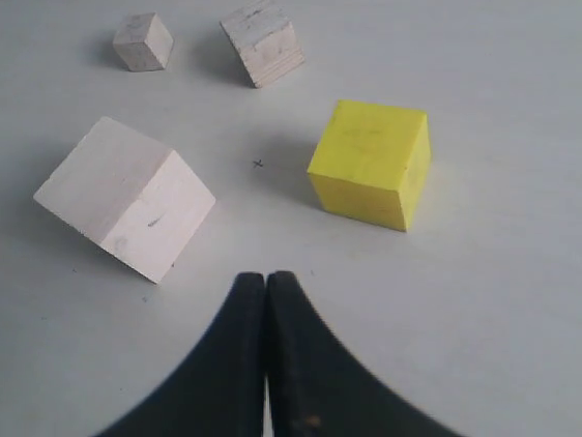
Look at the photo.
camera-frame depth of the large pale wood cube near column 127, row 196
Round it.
Approximately 0.34 m.
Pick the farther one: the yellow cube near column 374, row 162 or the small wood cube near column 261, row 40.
The small wood cube.
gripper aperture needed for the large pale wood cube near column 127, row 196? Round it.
Approximately 0.11 m.
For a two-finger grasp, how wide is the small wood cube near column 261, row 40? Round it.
Approximately 0.05 m.
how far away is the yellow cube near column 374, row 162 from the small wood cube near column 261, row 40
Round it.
Approximately 0.16 m.
